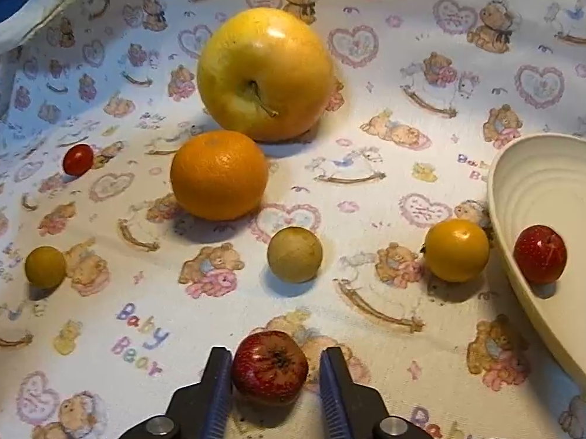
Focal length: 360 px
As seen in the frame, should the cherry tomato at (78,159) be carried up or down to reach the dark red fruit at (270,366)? Down
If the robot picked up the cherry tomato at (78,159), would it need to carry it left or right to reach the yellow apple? Right
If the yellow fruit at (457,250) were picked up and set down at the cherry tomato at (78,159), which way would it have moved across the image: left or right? Left
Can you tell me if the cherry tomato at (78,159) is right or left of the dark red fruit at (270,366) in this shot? Left
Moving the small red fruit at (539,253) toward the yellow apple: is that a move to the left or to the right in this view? Left
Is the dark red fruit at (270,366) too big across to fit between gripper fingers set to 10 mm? Yes
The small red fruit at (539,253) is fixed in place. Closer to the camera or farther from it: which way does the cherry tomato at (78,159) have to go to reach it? Closer
